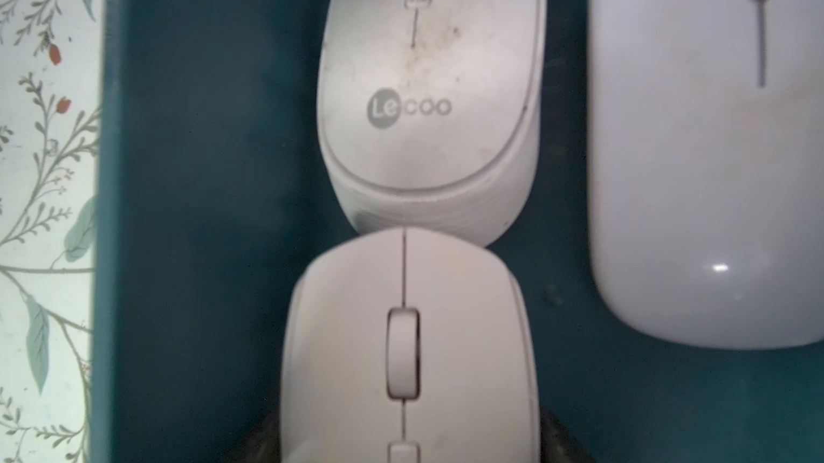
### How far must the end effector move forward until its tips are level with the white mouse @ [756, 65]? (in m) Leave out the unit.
0.009

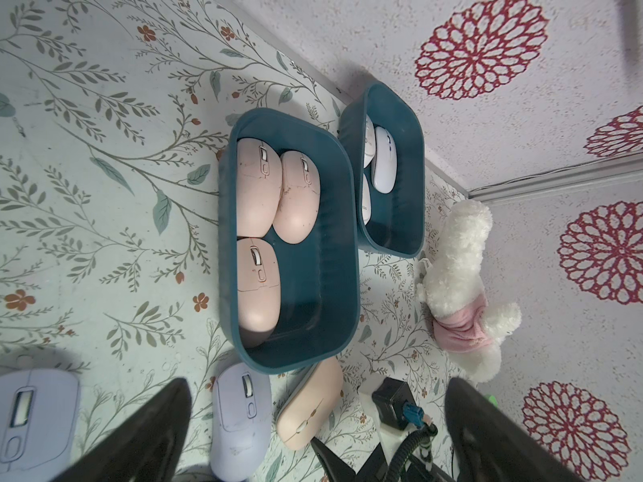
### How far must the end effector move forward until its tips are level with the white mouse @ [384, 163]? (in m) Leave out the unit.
0.418

